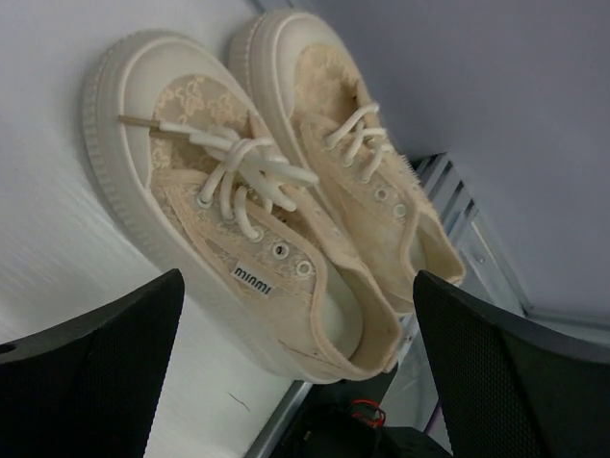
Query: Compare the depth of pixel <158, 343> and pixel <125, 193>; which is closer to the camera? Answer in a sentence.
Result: Pixel <158, 343> is closest.
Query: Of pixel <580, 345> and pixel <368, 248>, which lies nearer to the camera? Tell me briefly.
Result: Looks like pixel <580, 345>.
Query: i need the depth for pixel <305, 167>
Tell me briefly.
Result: Estimated at 237 millimeters.
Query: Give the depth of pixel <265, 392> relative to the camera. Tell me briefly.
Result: Depth: 280 millimeters.
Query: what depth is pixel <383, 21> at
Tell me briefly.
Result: Approximately 321 millimeters.
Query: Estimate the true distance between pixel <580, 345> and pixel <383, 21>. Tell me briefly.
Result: 320 millimeters
